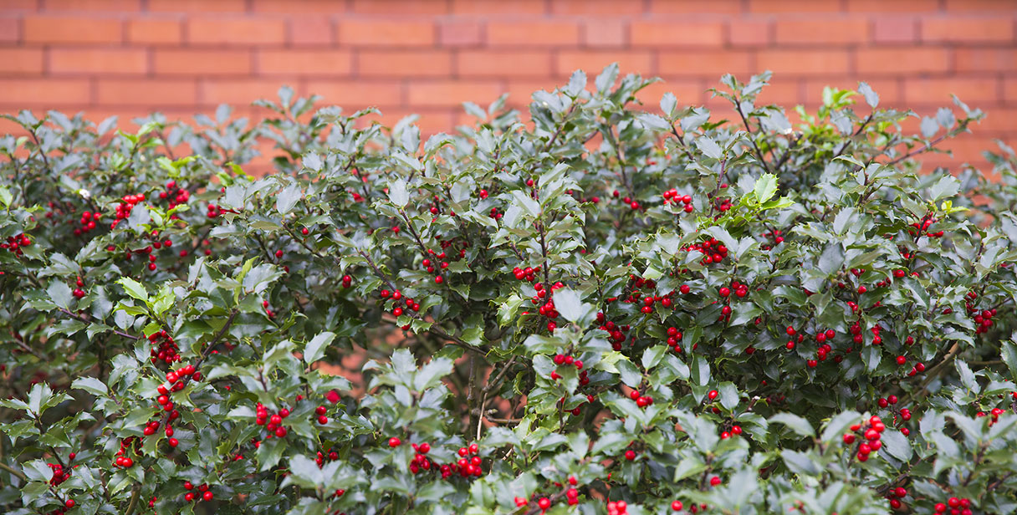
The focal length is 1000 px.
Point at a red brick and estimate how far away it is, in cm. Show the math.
Pixel: (236, 31)
Edges: (187, 31), (285, 32)
Size in the image = √((285 − 187)² + (32 − 31)²) = 98 px
True size ≈ 21.3 cm
Distance = focal length × true size ÷ size in the image = 1000 × 21.3 ÷ 98 = 217.3 cm
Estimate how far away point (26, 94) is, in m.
2.154
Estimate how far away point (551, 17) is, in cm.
219.8
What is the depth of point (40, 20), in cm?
214.0
